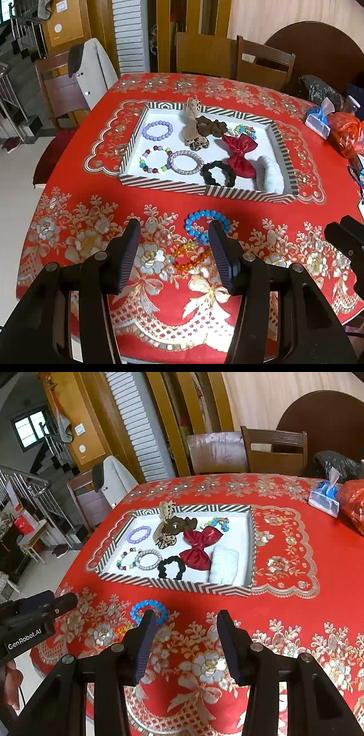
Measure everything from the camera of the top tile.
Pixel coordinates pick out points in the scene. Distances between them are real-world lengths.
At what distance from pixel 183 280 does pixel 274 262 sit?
15.5 centimetres

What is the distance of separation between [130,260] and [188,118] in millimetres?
387

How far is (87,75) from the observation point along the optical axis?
0.680 m

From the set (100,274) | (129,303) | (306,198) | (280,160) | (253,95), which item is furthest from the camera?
(253,95)

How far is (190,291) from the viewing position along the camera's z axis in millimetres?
212

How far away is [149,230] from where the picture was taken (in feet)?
0.856

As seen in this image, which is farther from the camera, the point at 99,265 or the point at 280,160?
the point at 280,160

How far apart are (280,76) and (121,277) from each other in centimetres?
120.8

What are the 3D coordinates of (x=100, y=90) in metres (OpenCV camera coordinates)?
(-0.431, -0.491, 0.753)

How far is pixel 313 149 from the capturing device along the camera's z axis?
40.7 cm

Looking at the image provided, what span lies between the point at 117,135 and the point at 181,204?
22.9 cm

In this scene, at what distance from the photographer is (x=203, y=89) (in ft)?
1.728

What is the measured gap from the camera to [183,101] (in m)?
0.469

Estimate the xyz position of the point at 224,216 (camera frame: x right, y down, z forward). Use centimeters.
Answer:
(7.0, 5.5, 27.4)

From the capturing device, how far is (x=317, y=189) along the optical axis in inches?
12.86

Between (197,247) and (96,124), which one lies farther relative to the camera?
(96,124)

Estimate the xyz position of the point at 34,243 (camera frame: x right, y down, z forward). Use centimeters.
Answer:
(-27.6, 11.6, 21.9)

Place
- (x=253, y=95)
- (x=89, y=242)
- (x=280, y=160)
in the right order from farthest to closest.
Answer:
1. (x=253, y=95)
2. (x=280, y=160)
3. (x=89, y=242)

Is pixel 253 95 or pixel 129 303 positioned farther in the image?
pixel 253 95

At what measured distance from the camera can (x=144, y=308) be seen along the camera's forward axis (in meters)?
0.194

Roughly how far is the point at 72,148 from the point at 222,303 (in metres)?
0.440

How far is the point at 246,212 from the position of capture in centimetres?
28.7

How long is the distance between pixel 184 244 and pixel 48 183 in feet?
1.019
